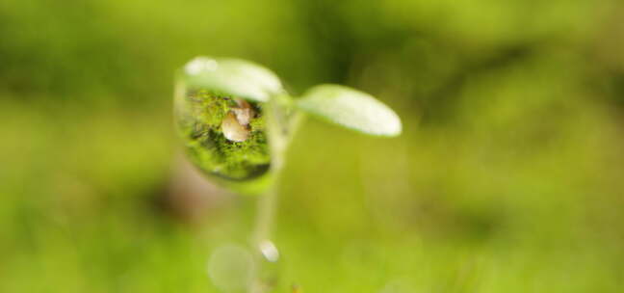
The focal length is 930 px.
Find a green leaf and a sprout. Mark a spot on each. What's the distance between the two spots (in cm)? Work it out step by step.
Green leaf: at (351, 110), depth ~ 4.1 cm
Sprout: at (258, 119), depth ~ 4.3 cm
Offset across the image ~ 0.4 cm
Depth offset = 4.3 - 4.1 = 0.2 cm
Straight-line distance = sqrt(offset across the image**2 + depth offset**2) = sqrt(0.4**2 + 0.2**2) = 0.4 cm
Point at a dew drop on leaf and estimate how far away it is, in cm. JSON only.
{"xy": [221, 121], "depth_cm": 4.2}
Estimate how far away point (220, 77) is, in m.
0.04
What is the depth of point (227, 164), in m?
0.04
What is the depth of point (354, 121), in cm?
4.0
